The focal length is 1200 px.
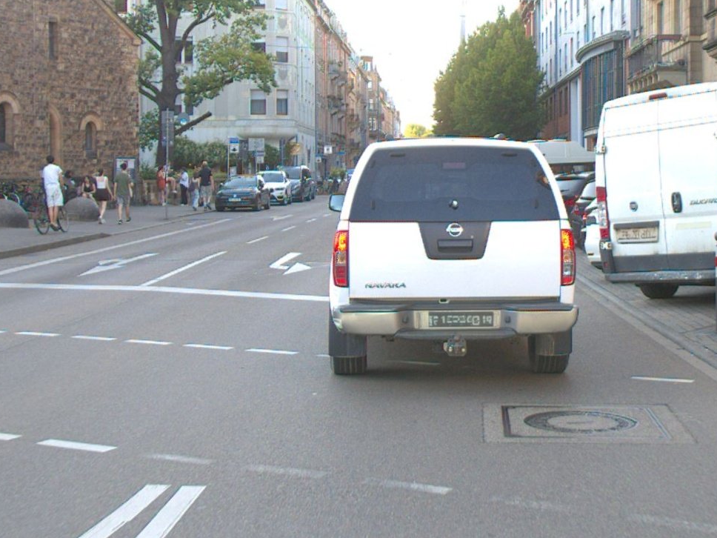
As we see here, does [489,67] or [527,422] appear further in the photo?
[489,67]

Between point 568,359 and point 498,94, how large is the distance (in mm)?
71262

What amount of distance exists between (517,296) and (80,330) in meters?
5.63

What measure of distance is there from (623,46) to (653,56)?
518cm

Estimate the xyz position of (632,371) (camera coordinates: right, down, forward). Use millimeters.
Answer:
(2108, 753, 9134)

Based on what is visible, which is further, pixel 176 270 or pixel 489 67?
pixel 489 67

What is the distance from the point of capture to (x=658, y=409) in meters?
7.75

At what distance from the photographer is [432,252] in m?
8.09

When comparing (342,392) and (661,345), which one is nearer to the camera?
(342,392)

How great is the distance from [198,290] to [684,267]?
253 inches

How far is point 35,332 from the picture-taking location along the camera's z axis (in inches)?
475

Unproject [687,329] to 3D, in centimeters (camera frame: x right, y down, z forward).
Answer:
(323, 57, 1158)

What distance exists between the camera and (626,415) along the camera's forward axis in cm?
772

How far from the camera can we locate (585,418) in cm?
756

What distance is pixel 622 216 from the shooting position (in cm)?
1414

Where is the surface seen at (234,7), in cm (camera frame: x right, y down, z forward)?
(-735, -1473, 7093)

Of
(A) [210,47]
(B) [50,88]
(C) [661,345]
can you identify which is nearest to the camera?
(C) [661,345]

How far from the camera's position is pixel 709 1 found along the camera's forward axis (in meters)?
33.2

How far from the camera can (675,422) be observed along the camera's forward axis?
726 cm

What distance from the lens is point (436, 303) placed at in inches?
321

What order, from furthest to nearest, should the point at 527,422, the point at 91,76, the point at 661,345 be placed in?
1. the point at 91,76
2. the point at 661,345
3. the point at 527,422

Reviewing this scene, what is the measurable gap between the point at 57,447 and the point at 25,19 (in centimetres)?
4070

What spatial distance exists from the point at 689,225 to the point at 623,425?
659 centimetres
